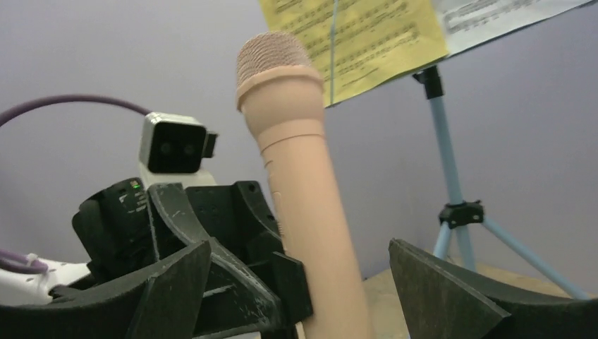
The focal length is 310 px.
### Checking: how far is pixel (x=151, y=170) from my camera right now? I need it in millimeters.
228 mm

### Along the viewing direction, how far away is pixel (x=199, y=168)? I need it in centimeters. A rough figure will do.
25 cm

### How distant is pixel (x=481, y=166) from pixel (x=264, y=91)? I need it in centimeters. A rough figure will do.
69 cm

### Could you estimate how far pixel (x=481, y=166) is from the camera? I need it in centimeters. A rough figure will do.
69 cm

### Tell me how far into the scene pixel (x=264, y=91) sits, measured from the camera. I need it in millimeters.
151 mm

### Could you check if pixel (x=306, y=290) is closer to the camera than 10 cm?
Nope

